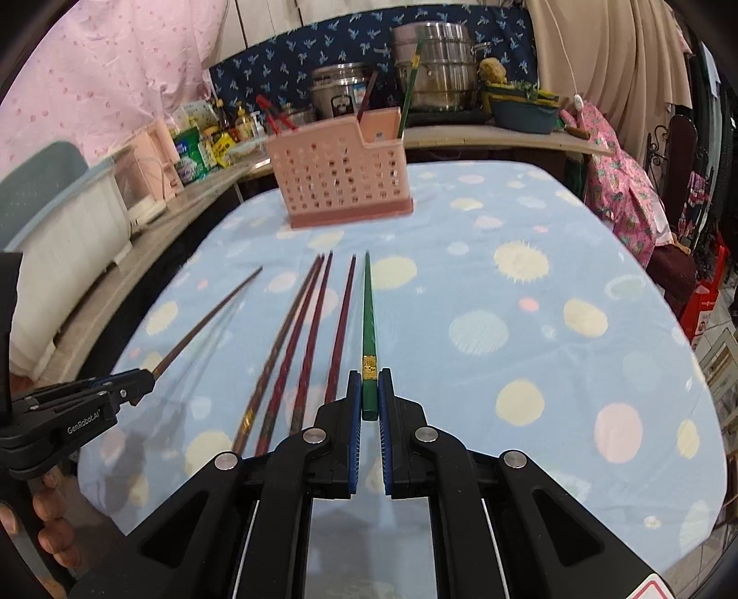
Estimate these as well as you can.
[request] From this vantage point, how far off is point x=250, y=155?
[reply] approx. 775 mm
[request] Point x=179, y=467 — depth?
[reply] approx. 169 mm
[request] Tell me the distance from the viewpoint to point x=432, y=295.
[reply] approx. 257 mm
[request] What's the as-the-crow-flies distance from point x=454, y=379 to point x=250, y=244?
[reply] approx. 360 mm
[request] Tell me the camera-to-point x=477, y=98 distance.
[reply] approx. 730 mm
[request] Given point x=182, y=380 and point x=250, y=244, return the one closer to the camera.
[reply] point x=182, y=380
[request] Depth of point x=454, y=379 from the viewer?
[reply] approx. 194 mm
